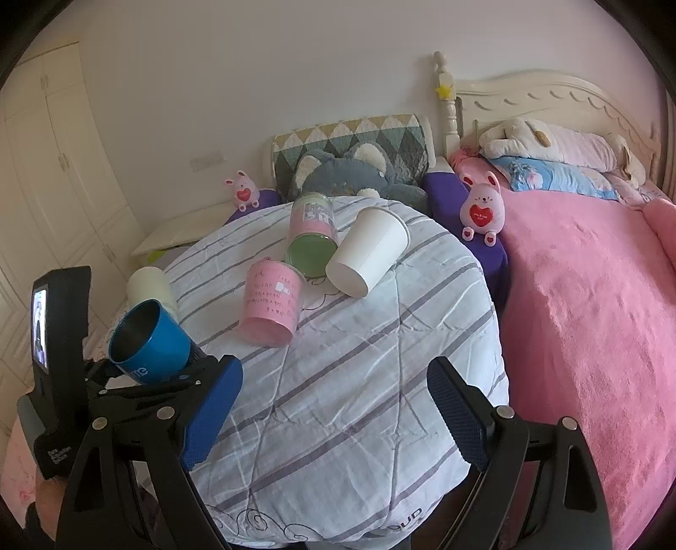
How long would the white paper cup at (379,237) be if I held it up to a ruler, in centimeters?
I'd guess 10.5 cm.
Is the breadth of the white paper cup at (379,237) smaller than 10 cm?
Yes
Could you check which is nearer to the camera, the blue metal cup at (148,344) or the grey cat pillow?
The blue metal cup is closer.
